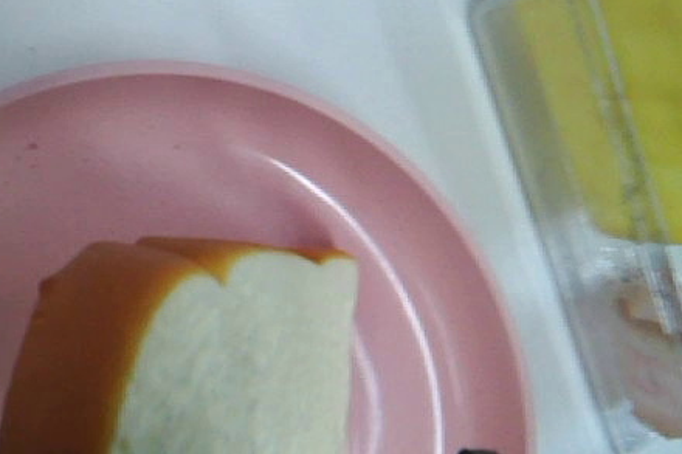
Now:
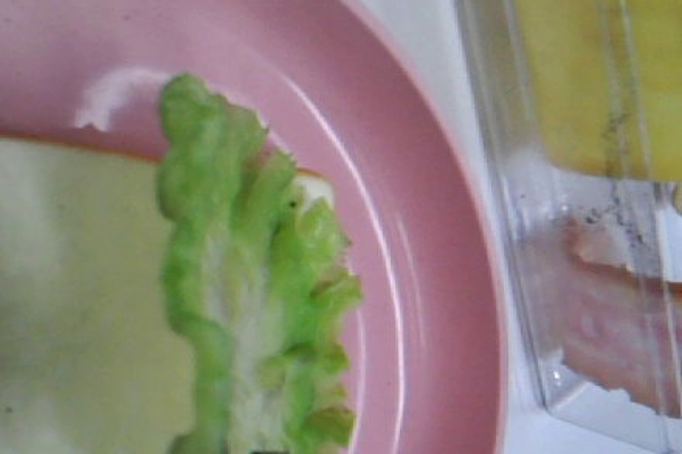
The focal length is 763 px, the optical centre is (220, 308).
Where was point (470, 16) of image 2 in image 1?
[504, 102]
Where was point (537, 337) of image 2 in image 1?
[601, 388]
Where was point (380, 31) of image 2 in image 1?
[378, 143]
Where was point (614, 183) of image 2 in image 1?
[639, 246]
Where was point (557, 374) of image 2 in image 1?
[627, 423]
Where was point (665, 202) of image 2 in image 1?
out of view
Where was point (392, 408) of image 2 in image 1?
out of view
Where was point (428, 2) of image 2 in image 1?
[461, 96]
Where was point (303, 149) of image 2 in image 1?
[331, 237]
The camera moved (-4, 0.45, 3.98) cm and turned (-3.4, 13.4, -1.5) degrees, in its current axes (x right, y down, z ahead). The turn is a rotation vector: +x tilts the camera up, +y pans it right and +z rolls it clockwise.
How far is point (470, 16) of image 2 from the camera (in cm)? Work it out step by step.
Same point in image 1: (504, 102)
Lens distortion: small
With the camera's turn undone = (504, 102) rotated by (3.4, -13.4, 1.5) degrees = (322, 71)
Shift in x = 322 - 470 = -148 px
Pixels from centre = 322 - 220 = 102 px
Depth = (focal length * move right - pixels from centre * move ahead) / shift = (763 * (-4) - 102 * 3.98) / (-148) = (-3052 - 405.96) / (-148) = -3457.96 / (-148) = 23.4 cm
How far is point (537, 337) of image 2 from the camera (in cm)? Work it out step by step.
Same point in image 1: (601, 388)
Lens distortion: small
With the camera's turn undone = (601, 388) rotated by (3.4, -13.4, 1.5) degrees = (395, 345)
Shift in x = 395 - 537 = -142 px
Pixels from centre = 395 - 220 = 175 px
Depth = (focal length * move right - pixels from centre * move ahead) / shift = (763 * (-4) - 175 * 3.98) / (-142) = (-3052 - 696.5) / (-142) = -3748.5 / (-142) = 26.4 cm
